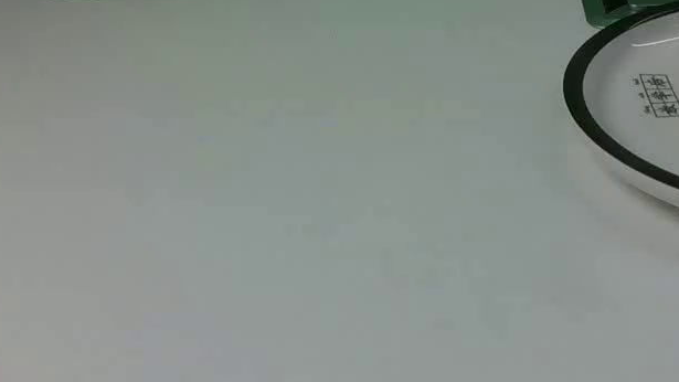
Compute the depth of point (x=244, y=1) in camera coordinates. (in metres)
0.631

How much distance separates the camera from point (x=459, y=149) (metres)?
0.454

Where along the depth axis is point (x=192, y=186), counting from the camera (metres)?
0.453

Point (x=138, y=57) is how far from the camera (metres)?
0.574

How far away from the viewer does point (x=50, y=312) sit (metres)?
0.385

